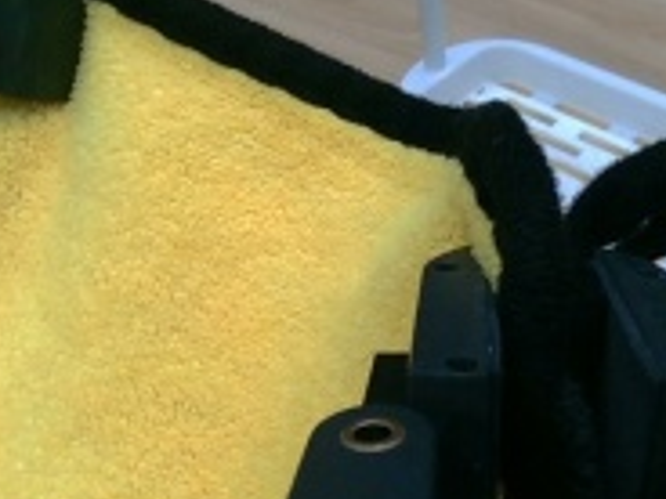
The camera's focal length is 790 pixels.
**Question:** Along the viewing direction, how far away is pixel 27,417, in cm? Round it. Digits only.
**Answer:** 15

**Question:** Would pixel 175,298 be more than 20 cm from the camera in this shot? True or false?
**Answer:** false

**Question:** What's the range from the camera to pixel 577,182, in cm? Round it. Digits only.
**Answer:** 24

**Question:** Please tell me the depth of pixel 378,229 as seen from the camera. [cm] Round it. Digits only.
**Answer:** 13

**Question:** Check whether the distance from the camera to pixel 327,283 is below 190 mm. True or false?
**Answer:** true

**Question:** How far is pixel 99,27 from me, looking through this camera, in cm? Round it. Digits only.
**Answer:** 17

